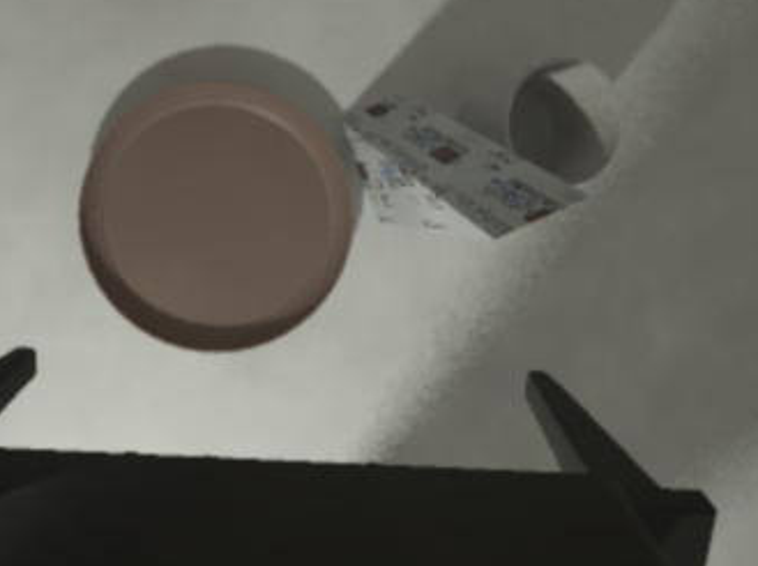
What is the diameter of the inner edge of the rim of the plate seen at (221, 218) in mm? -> 161
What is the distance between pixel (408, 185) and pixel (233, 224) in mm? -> 126
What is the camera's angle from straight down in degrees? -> 17
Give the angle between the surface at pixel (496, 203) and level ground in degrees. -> 68
